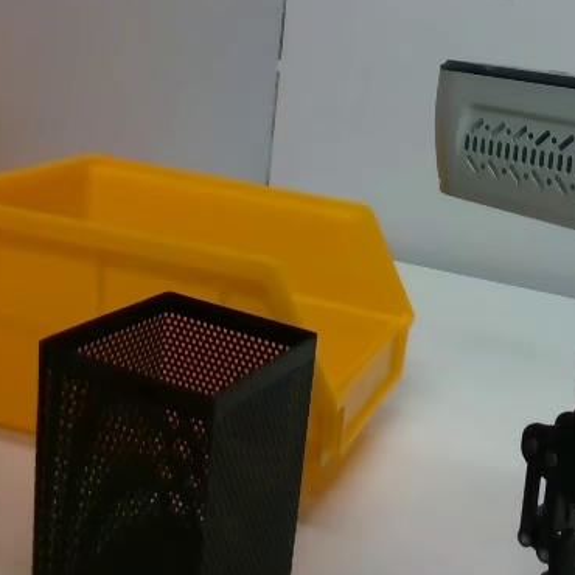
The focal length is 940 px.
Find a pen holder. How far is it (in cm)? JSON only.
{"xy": [174, 397], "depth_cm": 30.9}
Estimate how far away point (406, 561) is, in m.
0.419
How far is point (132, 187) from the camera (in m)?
0.572
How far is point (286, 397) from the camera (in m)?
0.353
